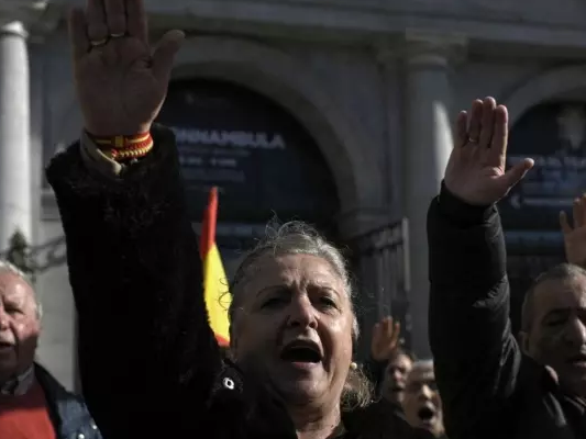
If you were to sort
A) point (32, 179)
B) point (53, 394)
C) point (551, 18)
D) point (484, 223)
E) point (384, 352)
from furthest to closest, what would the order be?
point (551, 18), point (32, 179), point (384, 352), point (53, 394), point (484, 223)

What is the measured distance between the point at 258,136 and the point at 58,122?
105 inches

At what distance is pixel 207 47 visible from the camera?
1138 centimetres

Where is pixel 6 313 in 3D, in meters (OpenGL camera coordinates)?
(-1.07, -0.35, -3.52)

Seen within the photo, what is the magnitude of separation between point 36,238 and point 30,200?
42cm

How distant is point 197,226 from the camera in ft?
39.6

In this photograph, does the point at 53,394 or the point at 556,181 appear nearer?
the point at 53,394

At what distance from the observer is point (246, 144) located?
39.3 feet

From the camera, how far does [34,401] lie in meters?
3.52

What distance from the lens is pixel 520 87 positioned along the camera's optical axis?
12707mm

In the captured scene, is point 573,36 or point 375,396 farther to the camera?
point 573,36

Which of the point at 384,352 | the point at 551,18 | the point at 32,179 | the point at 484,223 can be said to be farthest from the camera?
the point at 551,18

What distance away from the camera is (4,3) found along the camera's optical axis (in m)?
10.1

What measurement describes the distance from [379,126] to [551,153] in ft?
9.40

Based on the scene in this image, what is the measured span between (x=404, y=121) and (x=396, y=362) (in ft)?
20.8

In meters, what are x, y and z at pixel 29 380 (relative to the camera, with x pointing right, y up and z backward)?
(-0.99, -0.61, -3.57)

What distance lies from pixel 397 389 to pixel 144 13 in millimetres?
4690

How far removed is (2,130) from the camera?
9926 millimetres

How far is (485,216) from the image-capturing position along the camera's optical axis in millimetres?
2319

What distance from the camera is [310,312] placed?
200 centimetres

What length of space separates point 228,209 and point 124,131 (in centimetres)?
1019

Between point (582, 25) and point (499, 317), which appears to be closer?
point (499, 317)

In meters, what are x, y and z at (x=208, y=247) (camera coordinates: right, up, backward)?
(-0.60, -0.20, -6.68)
